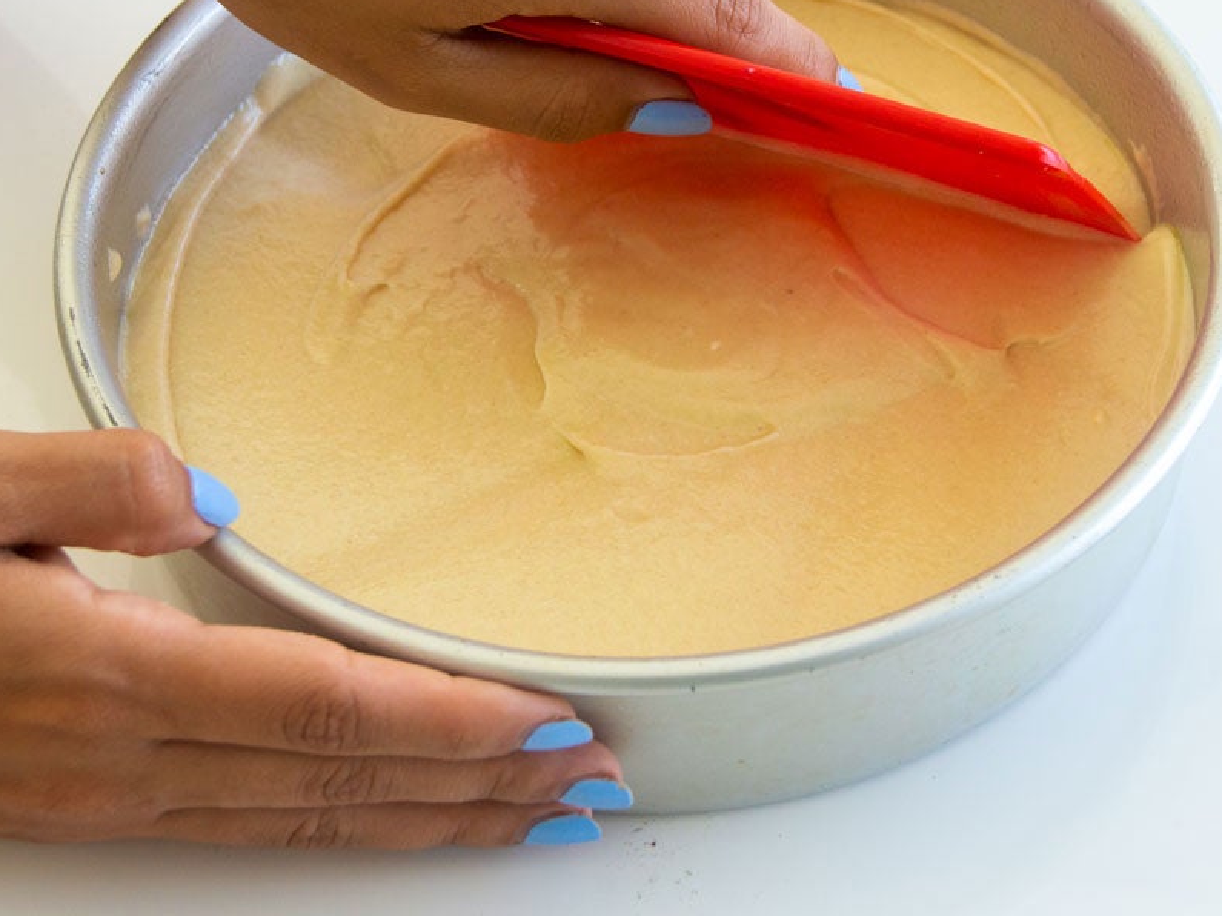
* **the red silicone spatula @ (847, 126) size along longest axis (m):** 0.137
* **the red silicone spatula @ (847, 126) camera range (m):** 0.569
